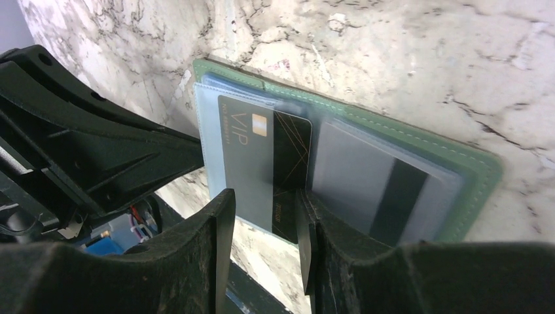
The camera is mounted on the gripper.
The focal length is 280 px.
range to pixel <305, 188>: 15 centimetres.
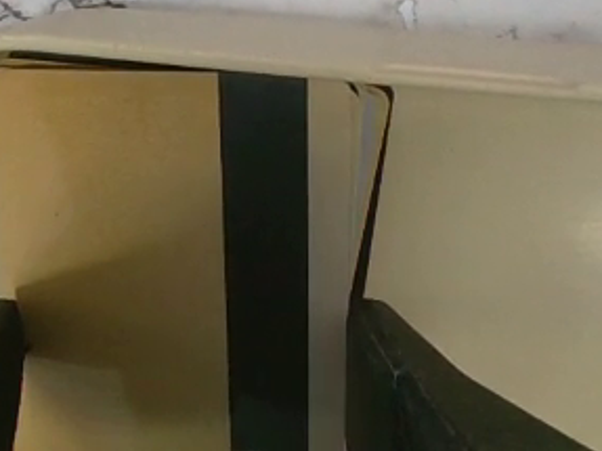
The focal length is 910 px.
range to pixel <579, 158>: 16 centimetres.
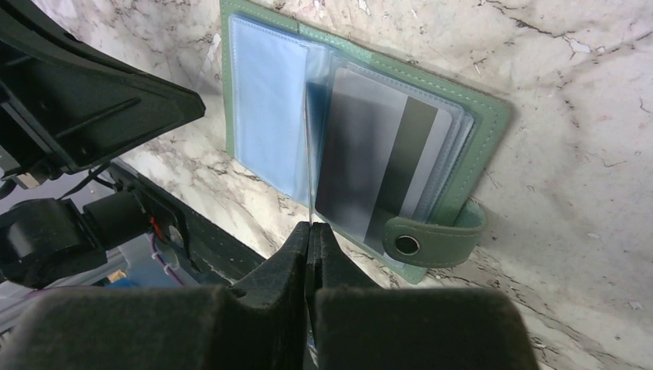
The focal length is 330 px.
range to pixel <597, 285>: 12 centimetres.
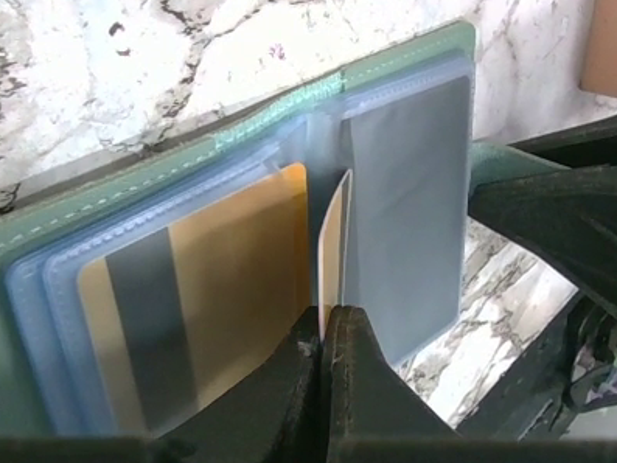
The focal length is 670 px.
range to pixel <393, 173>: 18 centimetres.
